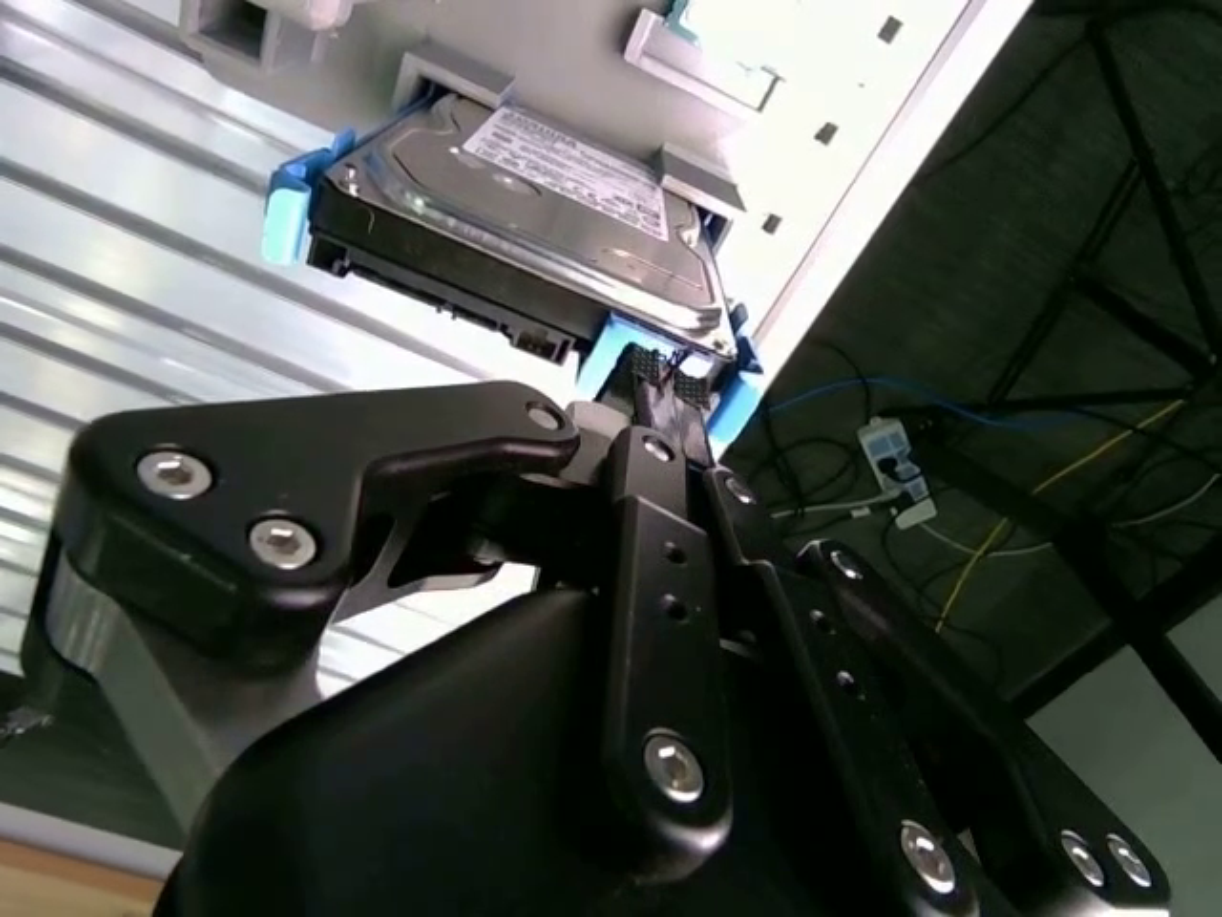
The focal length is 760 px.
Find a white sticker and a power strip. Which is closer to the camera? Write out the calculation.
White sticker: pixel (621, 190), depth ≈ 23.4 cm
Power strip: pixel (884, 438), depth ≈ 129.2 cm
Comparison: 23.4 < 129.2
Closer: white sticker
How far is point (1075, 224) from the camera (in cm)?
109.4
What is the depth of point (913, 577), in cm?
146.4
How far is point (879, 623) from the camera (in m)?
0.109
